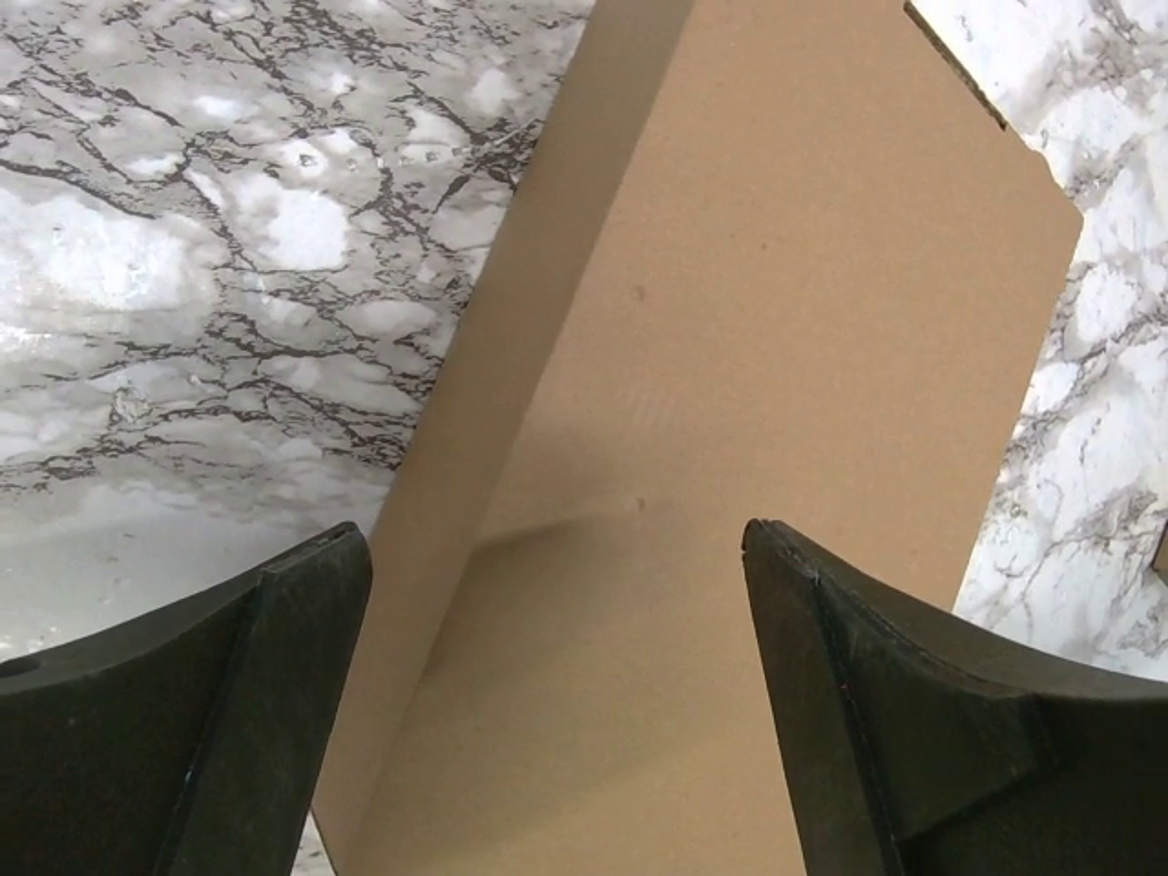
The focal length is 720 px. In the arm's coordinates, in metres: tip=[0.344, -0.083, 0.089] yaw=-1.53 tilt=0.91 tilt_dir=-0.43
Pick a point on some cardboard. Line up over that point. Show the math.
Cardboard: pixel (772, 278)
Going straight down, the gripper lands at: (530, 526)
Offset right in the picture ~ 0.069 m
Offset up in the picture ~ 0.058 m
Picture right, in the arm's axes = (cos(yaw), sin(yaw)) = (cos(-1.53), sin(-1.53)) = (0.041, -0.999)
Picture up, in the arm's axes = (-sin(yaw), cos(yaw)) = (0.999, 0.041)
Move = offset right * picture right + offset up * picture up = 0.069 * (0.041, -0.999) + 0.058 * (0.999, 0.041) = (0.061, -0.067) m
Target = tip + move = (0.344, -0.083) + (0.061, -0.067) = (0.405, -0.150) m
Distance to move = sqrt(0.061**2 + (-0.067)**2) = 0.091 m
Already lined up (within 0.02 m)? 0.091 >= 0.02, so no
